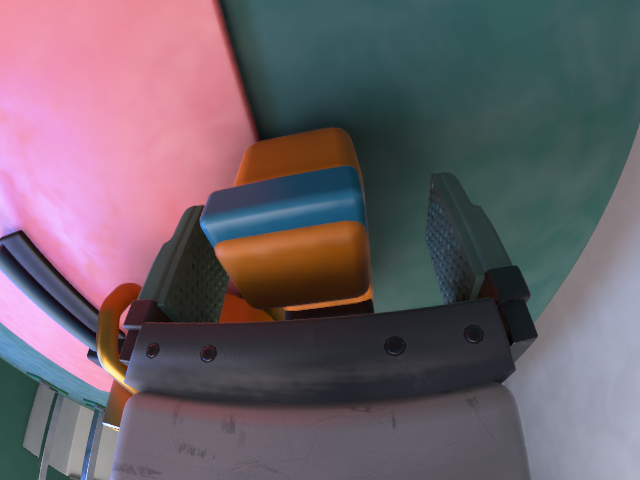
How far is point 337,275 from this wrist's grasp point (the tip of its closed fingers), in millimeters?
49

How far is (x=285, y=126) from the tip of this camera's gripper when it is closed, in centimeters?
4.8

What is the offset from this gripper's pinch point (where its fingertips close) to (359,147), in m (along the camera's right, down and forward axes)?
(0.020, -0.037, 0.012)

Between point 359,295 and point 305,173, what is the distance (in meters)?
0.042

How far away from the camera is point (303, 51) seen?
10.9cm

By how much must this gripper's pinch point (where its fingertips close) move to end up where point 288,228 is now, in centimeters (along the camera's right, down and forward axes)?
(-0.8, 0.5, -5.4)

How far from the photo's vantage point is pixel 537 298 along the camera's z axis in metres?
0.248

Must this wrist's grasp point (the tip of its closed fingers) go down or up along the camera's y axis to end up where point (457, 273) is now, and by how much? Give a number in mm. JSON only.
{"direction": "down", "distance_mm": 19}

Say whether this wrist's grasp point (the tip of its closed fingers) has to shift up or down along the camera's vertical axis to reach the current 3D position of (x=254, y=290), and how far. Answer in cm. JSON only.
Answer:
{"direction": "down", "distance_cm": 2.4}

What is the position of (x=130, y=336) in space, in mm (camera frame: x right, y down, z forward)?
(-61, 31, 80)

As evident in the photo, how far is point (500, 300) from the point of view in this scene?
0.067m

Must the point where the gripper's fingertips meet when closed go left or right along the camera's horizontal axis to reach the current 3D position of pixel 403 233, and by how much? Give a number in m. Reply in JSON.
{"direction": "right", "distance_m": 0.053}

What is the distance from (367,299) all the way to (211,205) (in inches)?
3.98

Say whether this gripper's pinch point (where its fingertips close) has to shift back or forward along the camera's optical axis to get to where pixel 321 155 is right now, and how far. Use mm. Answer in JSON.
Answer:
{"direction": "back", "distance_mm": 23}

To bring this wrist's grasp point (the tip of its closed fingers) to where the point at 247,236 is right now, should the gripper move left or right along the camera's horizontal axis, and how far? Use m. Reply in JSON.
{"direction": "left", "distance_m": 0.019}

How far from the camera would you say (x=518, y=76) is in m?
0.108

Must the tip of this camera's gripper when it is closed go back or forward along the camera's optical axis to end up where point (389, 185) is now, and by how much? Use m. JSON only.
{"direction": "forward", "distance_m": 0.028}

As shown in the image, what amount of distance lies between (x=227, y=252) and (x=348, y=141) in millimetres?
69

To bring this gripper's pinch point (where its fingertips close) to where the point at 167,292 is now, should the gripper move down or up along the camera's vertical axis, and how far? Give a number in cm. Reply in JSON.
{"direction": "down", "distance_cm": 2.6}

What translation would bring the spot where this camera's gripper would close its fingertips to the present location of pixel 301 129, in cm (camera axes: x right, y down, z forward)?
(-0.9, -4.4, 0.5)
